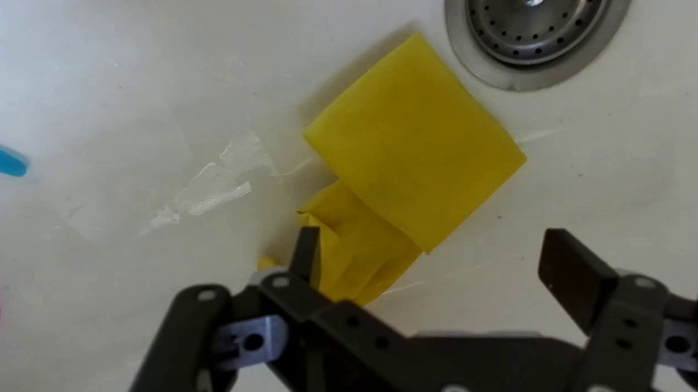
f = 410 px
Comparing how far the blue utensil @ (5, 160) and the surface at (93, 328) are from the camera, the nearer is the blue utensil @ (5, 160).
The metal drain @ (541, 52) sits 10.3 inches from the camera.
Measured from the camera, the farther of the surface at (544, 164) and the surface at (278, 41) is the surface at (544, 164).
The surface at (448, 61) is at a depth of 10.2 inches.
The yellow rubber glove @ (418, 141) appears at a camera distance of 9.9 inches.
